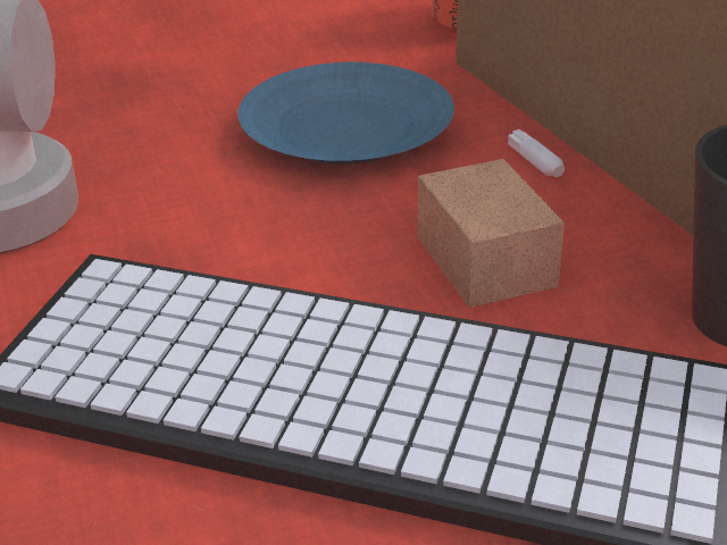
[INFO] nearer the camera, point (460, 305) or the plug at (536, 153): Point (460, 305).
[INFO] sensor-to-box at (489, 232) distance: 61.4 centimetres.
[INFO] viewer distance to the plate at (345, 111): 81.7 centimetres.
